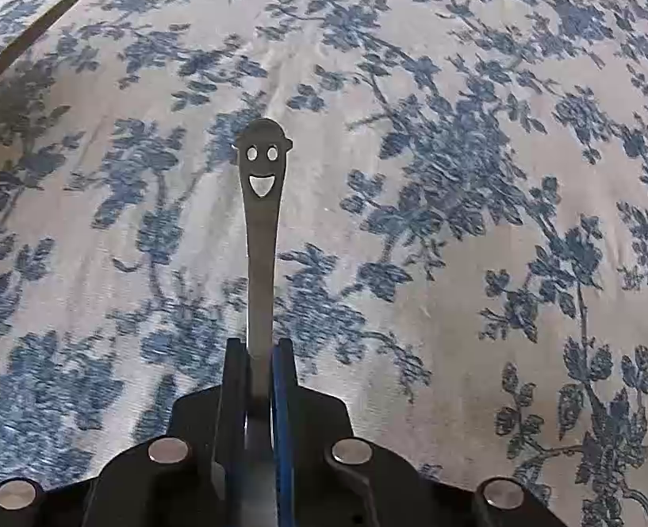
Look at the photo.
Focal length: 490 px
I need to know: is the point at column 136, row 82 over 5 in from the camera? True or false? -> true
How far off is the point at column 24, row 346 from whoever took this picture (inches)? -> approx. 5.7 in
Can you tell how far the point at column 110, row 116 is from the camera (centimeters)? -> approx. 20.2 cm
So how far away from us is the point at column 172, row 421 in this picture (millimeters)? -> approx. 90 mm
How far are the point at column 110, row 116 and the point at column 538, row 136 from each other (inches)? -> approx. 7.9 in
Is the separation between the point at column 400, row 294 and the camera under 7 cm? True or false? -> false
